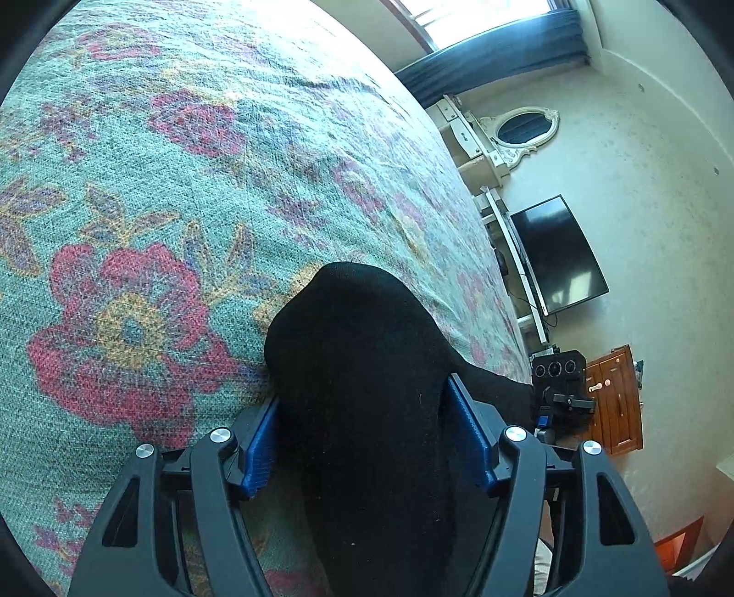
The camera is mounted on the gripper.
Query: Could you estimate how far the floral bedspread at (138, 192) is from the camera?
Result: 78 millimetres
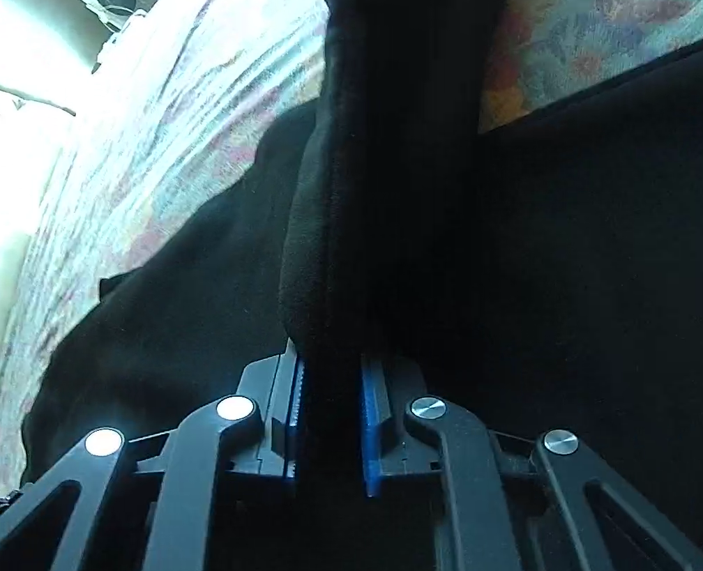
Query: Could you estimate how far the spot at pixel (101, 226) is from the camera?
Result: 492 millimetres
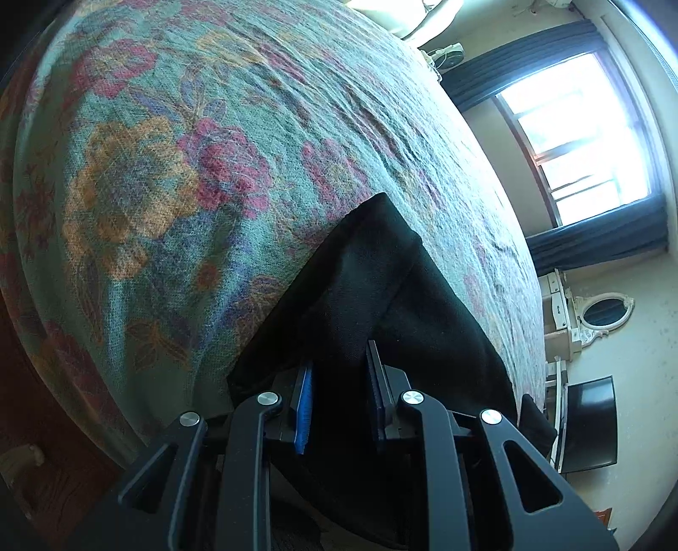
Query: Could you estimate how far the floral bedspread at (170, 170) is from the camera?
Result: 100 millimetres
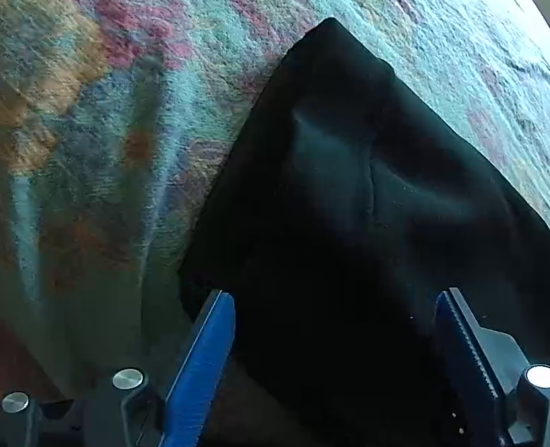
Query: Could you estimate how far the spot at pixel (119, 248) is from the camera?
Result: 131 millimetres
